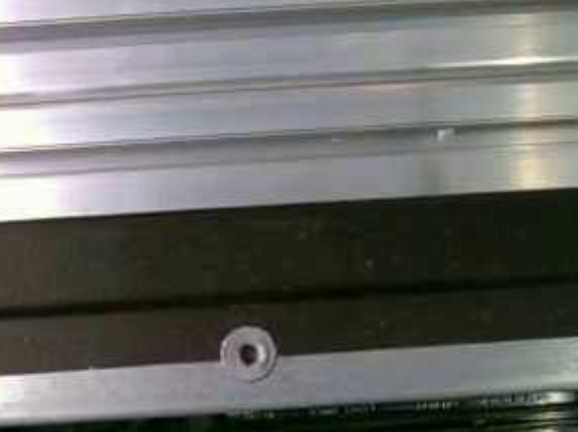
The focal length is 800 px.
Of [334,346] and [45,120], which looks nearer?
[334,346]

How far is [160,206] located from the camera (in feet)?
0.837

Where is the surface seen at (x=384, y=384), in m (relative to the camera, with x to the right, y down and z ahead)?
(0.009, 0.015, 0.072)

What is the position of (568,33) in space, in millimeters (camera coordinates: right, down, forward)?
(90, -58, 271)

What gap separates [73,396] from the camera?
0.070 m

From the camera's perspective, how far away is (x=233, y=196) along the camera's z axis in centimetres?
25.7

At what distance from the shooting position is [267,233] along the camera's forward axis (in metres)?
0.072

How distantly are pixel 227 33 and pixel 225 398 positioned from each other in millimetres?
206

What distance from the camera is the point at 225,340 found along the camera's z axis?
2.83 inches

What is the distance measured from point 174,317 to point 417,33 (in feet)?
0.698

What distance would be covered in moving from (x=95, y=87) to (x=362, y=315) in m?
0.204

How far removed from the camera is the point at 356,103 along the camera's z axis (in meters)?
0.264

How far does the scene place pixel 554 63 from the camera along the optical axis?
0.883 ft

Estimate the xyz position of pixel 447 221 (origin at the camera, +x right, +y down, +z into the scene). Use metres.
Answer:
(0.014, 0.001, 0.073)

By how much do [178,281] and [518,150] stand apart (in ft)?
0.698

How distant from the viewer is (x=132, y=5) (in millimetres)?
262

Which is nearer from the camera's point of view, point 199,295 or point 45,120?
point 199,295

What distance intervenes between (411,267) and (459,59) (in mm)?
206

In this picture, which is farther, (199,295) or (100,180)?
(100,180)

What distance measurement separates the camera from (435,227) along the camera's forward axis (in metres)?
0.073
